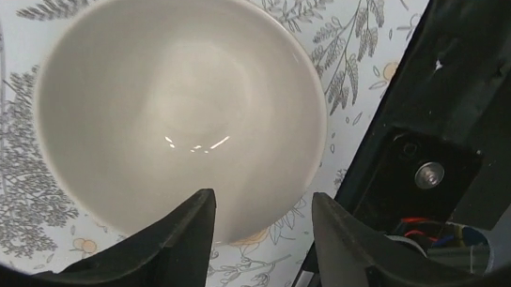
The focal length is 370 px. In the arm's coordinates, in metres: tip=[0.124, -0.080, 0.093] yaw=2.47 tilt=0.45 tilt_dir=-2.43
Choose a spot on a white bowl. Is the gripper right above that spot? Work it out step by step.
White bowl: pixel (176, 90)
Going straight down, the gripper lands at: (254, 143)
Error right in the image ≈ -0.041 m
Error up in the image ≈ 0.026 m
Image right, in the arm's axes = (cos(yaw), sin(yaw)) = (cos(2.47), sin(2.47)) = (-0.783, 0.622)
Image up, in the arm's axes = (-sin(yaw), cos(yaw)) = (-0.622, -0.783)
Move = error right · image right + error up · image up = -0.041 · (-0.783, 0.622) + 0.026 · (-0.622, -0.783) = (0.016, -0.046) m
Goal = tip + move = (0.124, -0.080) + (0.016, -0.046) = (0.140, -0.126) m
Length of the move = √(0.016² + (-0.046)²) = 0.049 m
Lined up (within 0.02 m)? 0.049 ≥ 0.02, so no
